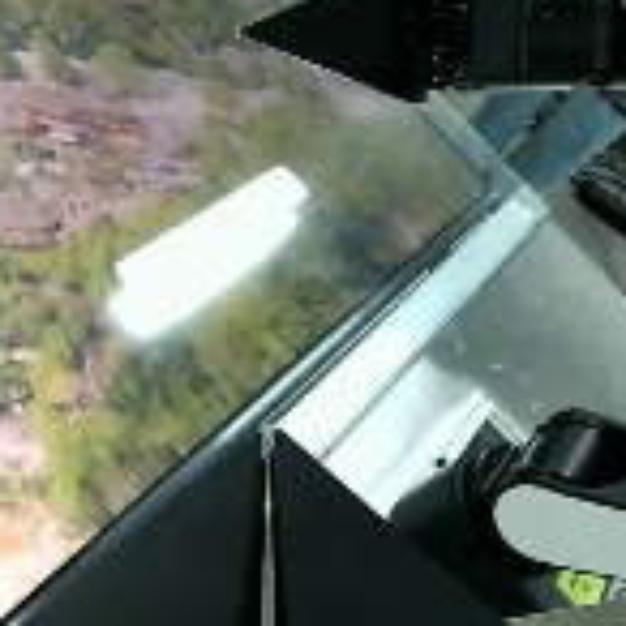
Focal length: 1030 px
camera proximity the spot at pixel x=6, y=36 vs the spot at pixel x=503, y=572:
spot at pixel x=503, y=572
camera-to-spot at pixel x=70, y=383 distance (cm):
62.8
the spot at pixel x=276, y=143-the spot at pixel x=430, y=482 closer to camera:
spot at pixel x=430, y=482
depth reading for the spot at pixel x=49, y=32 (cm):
79.2
